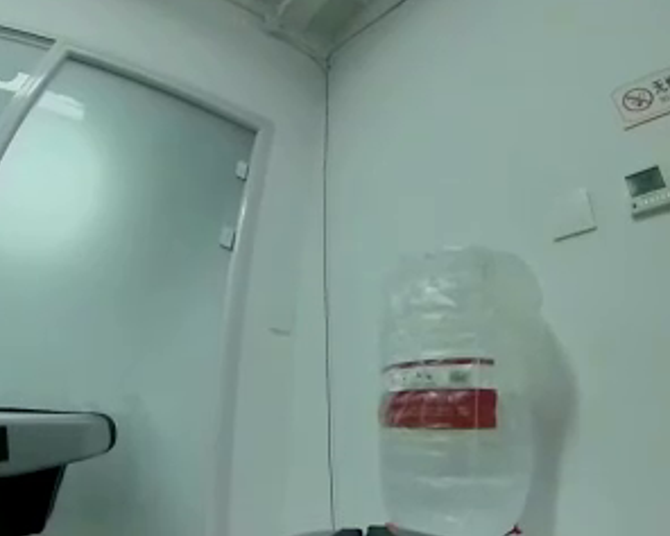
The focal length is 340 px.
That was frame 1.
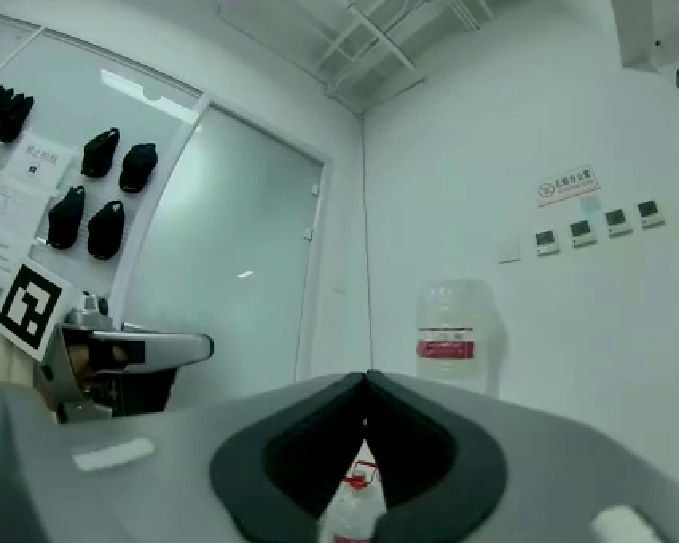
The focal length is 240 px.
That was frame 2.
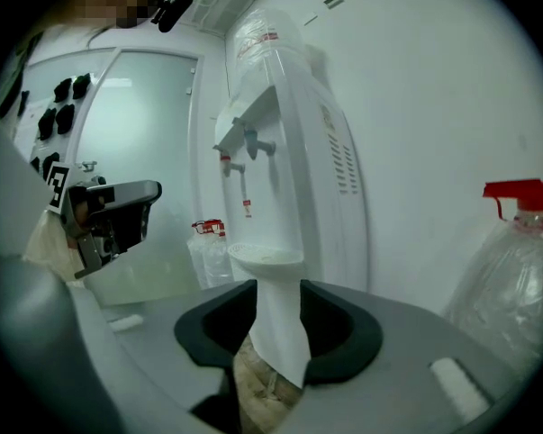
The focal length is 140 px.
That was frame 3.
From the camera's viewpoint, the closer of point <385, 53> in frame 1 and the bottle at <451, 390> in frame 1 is the bottle at <451, 390> in frame 1.
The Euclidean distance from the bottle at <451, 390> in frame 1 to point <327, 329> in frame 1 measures 74 centimetres.
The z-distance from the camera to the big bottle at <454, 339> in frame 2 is 73 centimetres.
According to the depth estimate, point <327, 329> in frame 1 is 116 centimetres from the camera.
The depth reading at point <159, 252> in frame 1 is 118 centimetres.
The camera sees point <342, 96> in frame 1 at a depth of 174 centimetres.
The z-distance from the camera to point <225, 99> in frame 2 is 128 centimetres.
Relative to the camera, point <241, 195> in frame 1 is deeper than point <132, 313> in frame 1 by 43 centimetres.
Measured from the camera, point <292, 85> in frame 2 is 169 centimetres away.
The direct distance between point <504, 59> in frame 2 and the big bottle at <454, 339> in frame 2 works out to 169 centimetres.
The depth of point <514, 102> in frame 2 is 90 centimetres.
